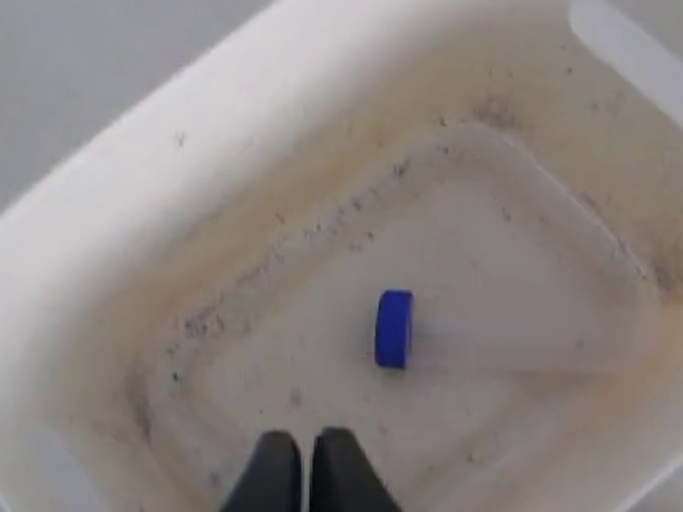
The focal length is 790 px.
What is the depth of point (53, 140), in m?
0.41
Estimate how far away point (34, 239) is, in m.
0.25
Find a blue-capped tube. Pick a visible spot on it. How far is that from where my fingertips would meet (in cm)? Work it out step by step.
Where the fingertips would meet: pixel (307, 488), depth ≈ 12.0 cm
Blue-capped tube: pixel (393, 330), depth ≈ 33.2 cm
Ahead = object depth − fingertip depth = 33.2 − 12.0 = 21.2 cm
Right of the fingertips ≈ 3.5 cm
Down from the fingertips ≈ -0.9 cm
Distance = √(ahead² + right² + down²) = √(21.2² + 3.5² + (-0.9)²) = 21.5 cm
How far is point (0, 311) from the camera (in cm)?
25.5
